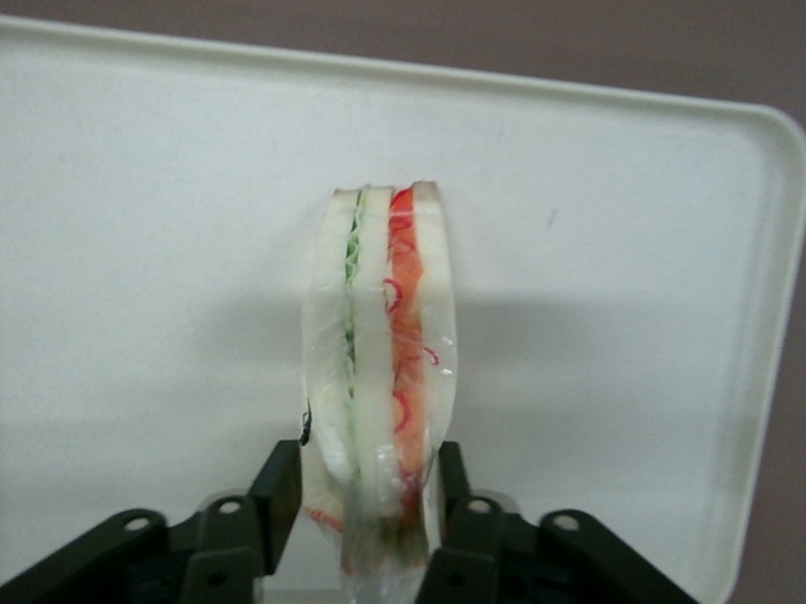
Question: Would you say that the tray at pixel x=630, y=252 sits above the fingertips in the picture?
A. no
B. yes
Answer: B

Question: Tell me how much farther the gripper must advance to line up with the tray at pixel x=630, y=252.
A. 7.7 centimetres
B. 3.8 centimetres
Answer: A

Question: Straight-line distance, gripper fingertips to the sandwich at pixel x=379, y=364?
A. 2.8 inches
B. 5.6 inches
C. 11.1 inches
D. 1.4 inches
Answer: D

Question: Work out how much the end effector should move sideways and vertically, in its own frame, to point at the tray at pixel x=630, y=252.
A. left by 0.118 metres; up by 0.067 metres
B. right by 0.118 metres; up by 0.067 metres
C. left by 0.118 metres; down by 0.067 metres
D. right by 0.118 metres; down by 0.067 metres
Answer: B

